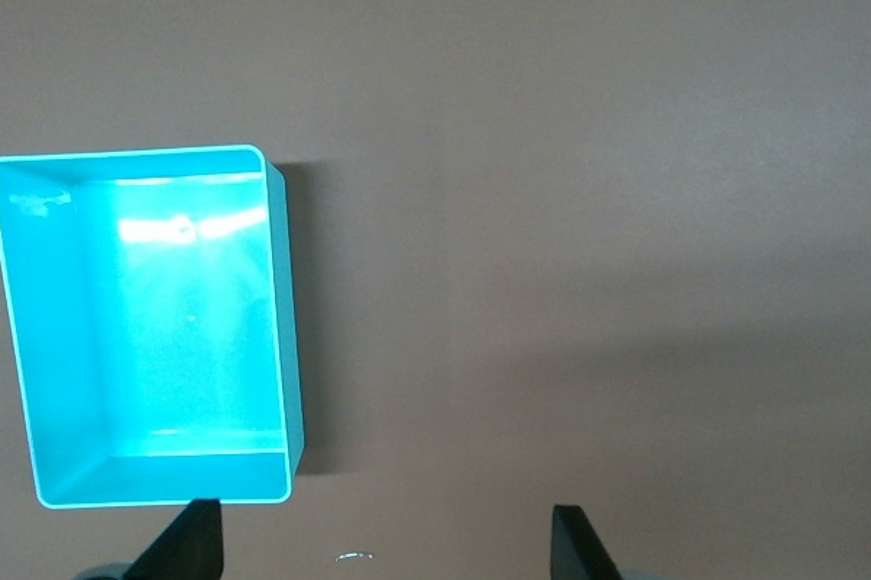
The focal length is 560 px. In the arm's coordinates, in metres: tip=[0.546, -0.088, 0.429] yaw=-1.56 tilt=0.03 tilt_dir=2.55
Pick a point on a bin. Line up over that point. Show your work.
Bin: pixel (287, 333)
Where the gripper would land: (419, 338)
Offset right in the image ≈ -0.128 m
Offset up in the image ≈ 0.013 m
Image right, in the arm's axes = (cos(yaw), sin(yaw)) = (cos(-1.56), sin(-1.56)) = (0.011, -1.000)
Image up, in the arm's axes = (-sin(yaw), cos(yaw)) = (1.000, 0.011)
Move = offset right · image right + offset up · image up = -0.128 · (0.011, -1.000) + 0.013 · (1.000, 0.011) = (0.012, 0.128) m
New position = tip + move = (0.546, -0.088) + (0.012, 0.128) = (0.558, 0.040) m
Distance to move = √(0.012² + 0.128²) = 0.129 m
Lined up before moving (within 0.02 m)? 0.129 ≥ 0.02, so no
